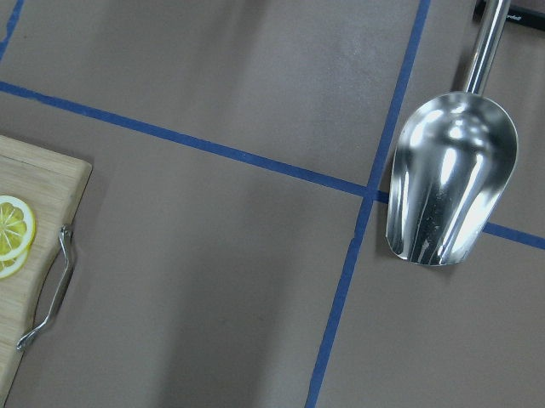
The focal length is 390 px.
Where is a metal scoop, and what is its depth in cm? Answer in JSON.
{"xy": [455, 159], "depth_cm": 32.4}
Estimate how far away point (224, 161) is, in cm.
37.3
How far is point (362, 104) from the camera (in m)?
0.374
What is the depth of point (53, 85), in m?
0.394
